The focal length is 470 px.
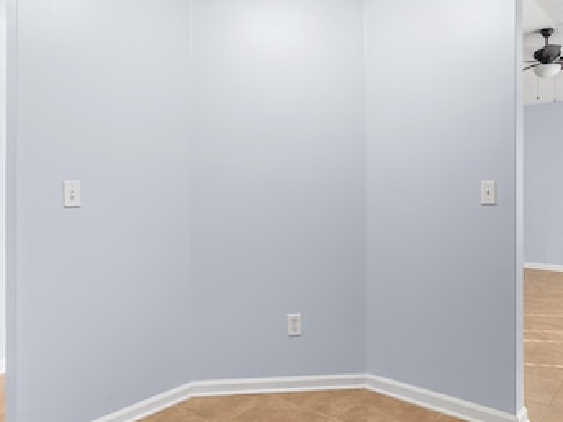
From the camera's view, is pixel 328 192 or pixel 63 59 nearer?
pixel 63 59

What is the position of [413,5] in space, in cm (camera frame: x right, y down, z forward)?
(70, -109, 238)

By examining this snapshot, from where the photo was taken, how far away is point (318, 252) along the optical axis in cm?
264

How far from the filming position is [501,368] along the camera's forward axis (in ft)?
7.10

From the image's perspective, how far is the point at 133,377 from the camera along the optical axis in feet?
7.80

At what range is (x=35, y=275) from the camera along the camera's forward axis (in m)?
2.00

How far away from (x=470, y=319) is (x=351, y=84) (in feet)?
4.62

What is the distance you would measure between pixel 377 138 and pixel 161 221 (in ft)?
4.10

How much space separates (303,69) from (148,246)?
1.27m

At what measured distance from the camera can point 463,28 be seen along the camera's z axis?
7.23ft

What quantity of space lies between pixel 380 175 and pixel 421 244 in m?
0.44

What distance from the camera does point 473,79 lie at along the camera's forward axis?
218 cm

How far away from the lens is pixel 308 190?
261 cm

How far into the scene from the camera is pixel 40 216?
201 centimetres

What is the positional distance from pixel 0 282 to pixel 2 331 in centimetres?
31

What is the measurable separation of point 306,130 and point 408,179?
625 mm

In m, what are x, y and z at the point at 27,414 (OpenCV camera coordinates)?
(-1.03, 0.82, 2.00)

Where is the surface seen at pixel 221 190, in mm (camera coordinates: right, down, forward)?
(-321, -117, 2595)

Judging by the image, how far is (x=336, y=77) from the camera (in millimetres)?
2590

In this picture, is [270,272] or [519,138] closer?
[519,138]
